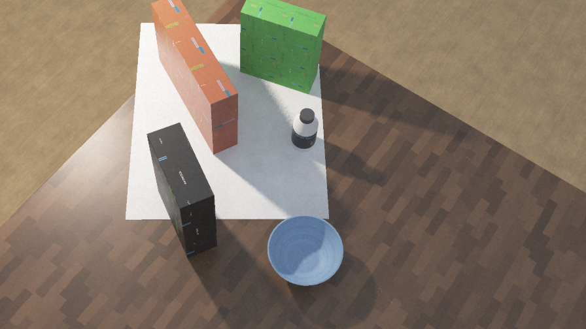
Between the box at (196,74) and the bowl at (305,250), how far is it in metres? -> 0.40 meters.
Between the bottle at (304,130) and the spot at (235,130), how far is it in metres? -> 0.14 meters.
Which is farther from the spot the photo was taken from, the spot at (203,9) or the bottle at (304,130)? -> The spot at (203,9).
Where along the depth axis is the spot at (225,179), counting from the camera in metres? -> 1.52 meters.
Guess how far the box at (196,74) is from the lens. Answer in metres. -> 1.41 meters.
How far into the scene is the bowl at (305,250), counting from the camera in metres? -> 1.45 meters.
